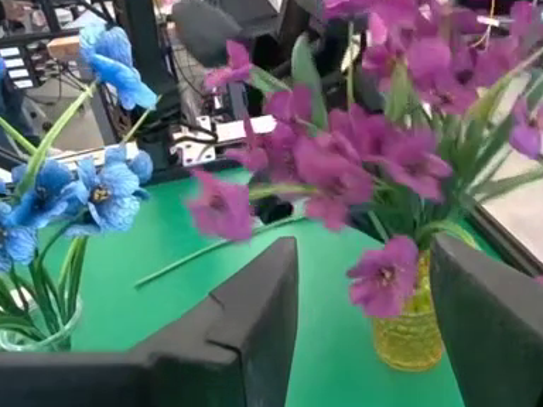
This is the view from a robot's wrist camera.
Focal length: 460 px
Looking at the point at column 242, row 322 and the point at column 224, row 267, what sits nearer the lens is the point at column 242, row 322.
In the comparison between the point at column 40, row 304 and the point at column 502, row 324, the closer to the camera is the point at column 502, row 324.
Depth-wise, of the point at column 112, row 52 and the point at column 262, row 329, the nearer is the point at column 262, row 329.
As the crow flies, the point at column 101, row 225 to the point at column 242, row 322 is 14.5 centimetres.
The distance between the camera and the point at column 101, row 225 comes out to 19.6 centimetres.
